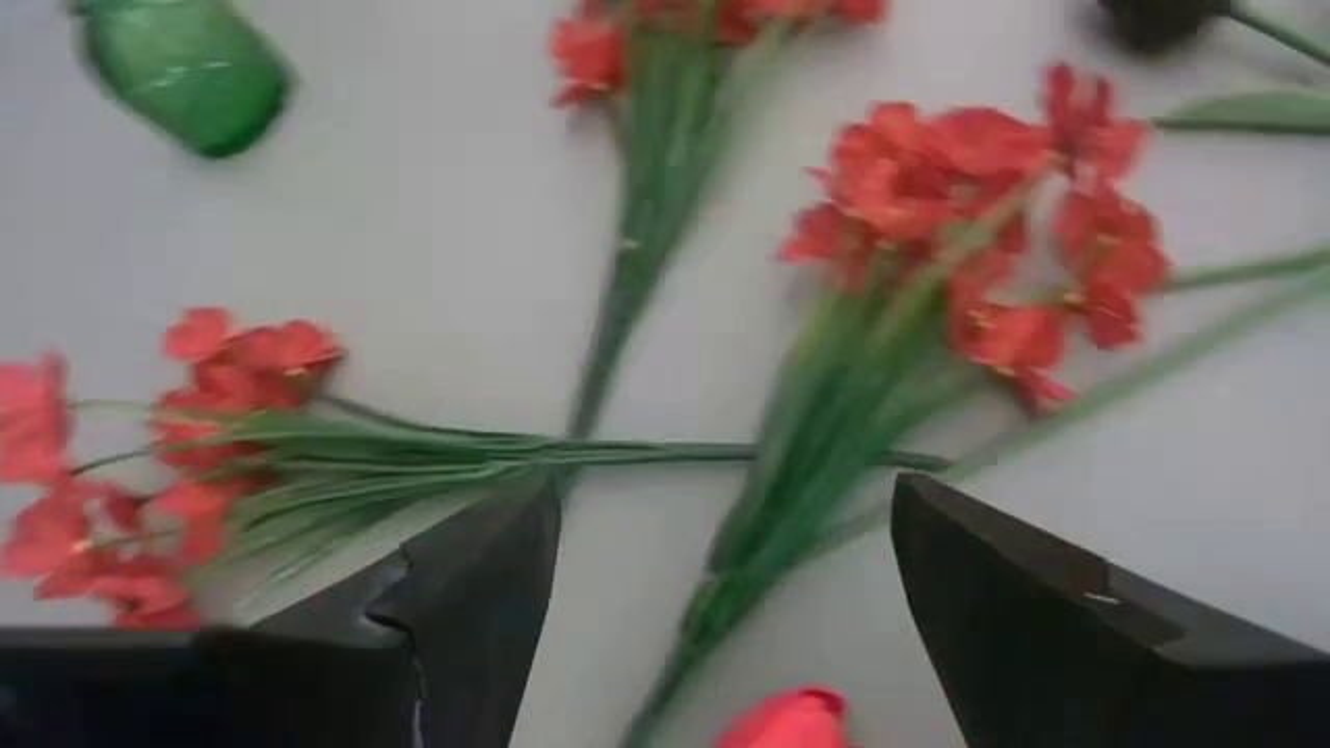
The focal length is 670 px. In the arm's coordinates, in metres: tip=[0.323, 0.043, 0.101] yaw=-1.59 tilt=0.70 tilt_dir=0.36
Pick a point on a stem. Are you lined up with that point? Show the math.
Stem: at (1291, 40)
Where the gripper would land if it went straight down: (802, 528)
Offset right in the image ≈ 0.155 m
Offset up in the image ≈ 0.144 m
Image right, in the arm's axes = (cos(yaw), sin(yaw)) = (cos(-1.59), sin(-1.59)) = (-0.019, -1.000)
Image up, in the arm's axes = (-sin(yaw), cos(yaw)) = (1.000, -0.019)
Move = offset right × image right + offset up × image up = 0.155 × (-0.019, -1.000) + 0.144 × (1.000, -0.019) = (0.141, -0.158) m
New position = tip + move = (0.323, 0.043) + (0.141, -0.158) = (0.464, -0.115) m
Distance to move = √(0.141² + (-0.158)²) = 0.212 m
Lined up (within 0.02 m)? 0.212 ≥ 0.02, so no
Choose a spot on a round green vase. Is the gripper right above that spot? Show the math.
Round green vase: at (188, 63)
Where the gripper would land if it went straight down: (802, 528)
Offset right in the image ≈ -0.244 m
Offset up in the image ≈ 0.196 m
Image right, in the arm's axes = (cos(yaw), sin(yaw)) = (cos(-1.59), sin(-1.59)) = (-0.019, -1.000)
Image up, in the arm's axes = (-sin(yaw), cos(yaw)) = (1.000, -0.019)
Move = offset right × image right + offset up × image up = -0.244 × (-0.019, -1.000) + 0.196 × (1.000, -0.019) = (0.201, 0.240) m
New position = tip + move = (0.323, 0.043) + (0.201, 0.240) = (0.524, 0.283) m
Distance to move = √(0.201² + 0.240²) = 0.313 m
Lined up (within 0.02 m)? 0.313 ≥ 0.02, so no
